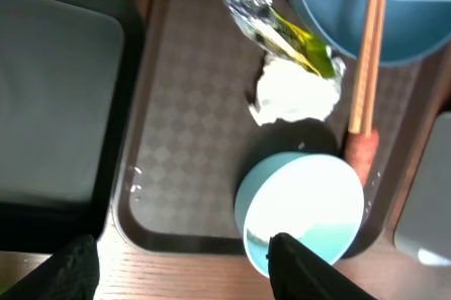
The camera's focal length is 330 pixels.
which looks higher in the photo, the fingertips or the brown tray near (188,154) The brown tray near (188,154).
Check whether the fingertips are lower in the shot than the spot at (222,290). No.
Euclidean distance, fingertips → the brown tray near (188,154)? 0.194 meters.
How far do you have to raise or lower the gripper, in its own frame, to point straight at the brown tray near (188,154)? 0.070 meters down.
